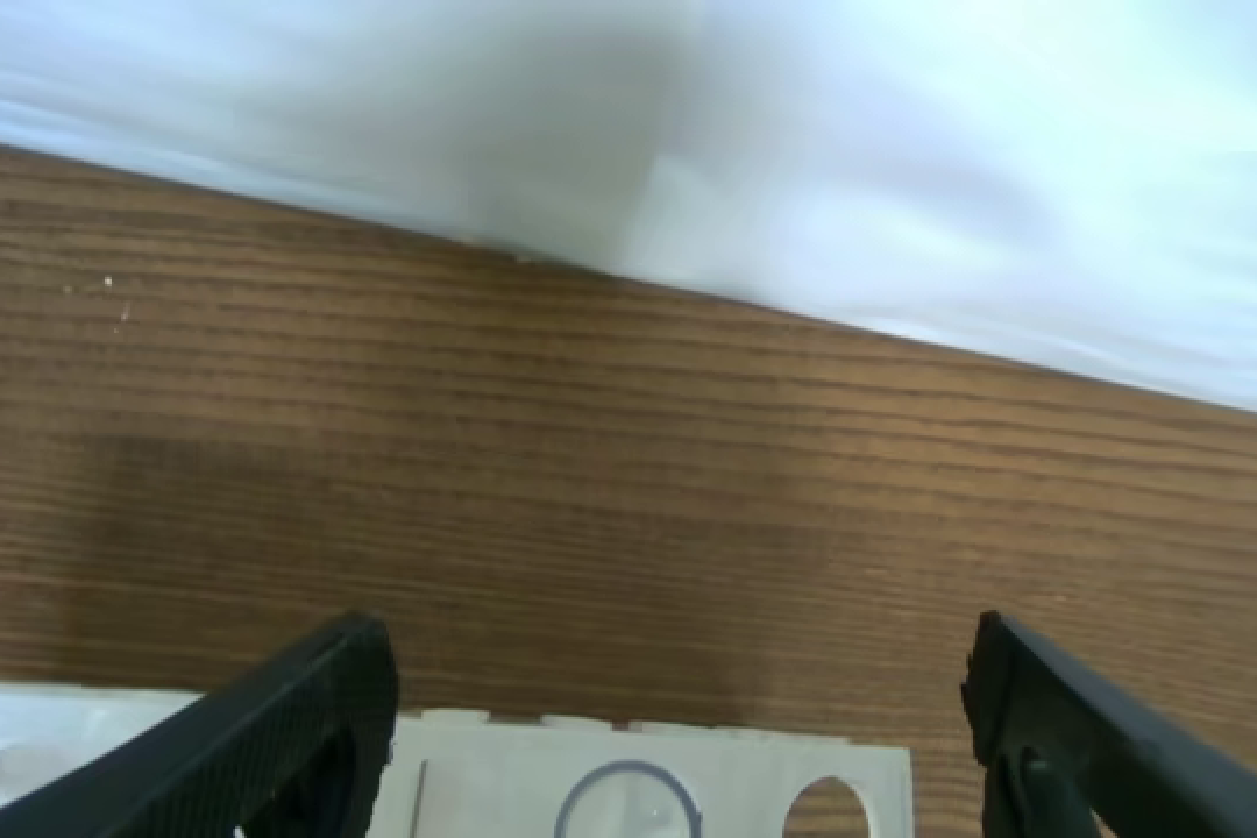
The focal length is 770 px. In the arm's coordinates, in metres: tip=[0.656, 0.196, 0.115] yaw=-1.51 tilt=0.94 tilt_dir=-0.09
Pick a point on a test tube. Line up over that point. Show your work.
Test tube: at (627, 804)
Spot straight below the gripper: (585, 717)
Gap right in the image: about -0.001 m
Gap up in the image: about -0.018 m
Image right, in the arm's axes = (cos(yaw), sin(yaw)) = (cos(-1.51), sin(-1.51)) = (0.061, -0.998)
Image up, in the arm's axes = (-sin(yaw), cos(yaw)) = (0.998, 0.061)
Move = gap right * image right + gap up * image up = -0.001 * (0.061, -0.998) + (-0.018) * (0.998, 0.061) = (-0.018, 0.000) m
Goal = tip + move = (0.656, 0.196) + (-0.018, 0.000) = (0.638, 0.196) m
Length of the move = sqrt((-0.018)^2 + 0.000^2) = 0.018 m
Lined up before moving (within 0.02 m)? 0.018 < 0.02, so yes
